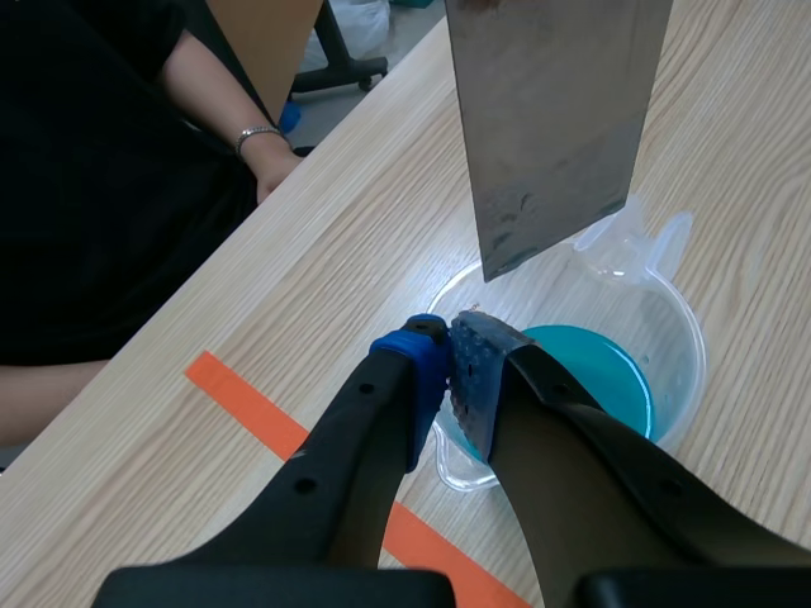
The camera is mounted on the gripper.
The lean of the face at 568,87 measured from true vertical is 4 degrees.
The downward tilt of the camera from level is 53 degrees.
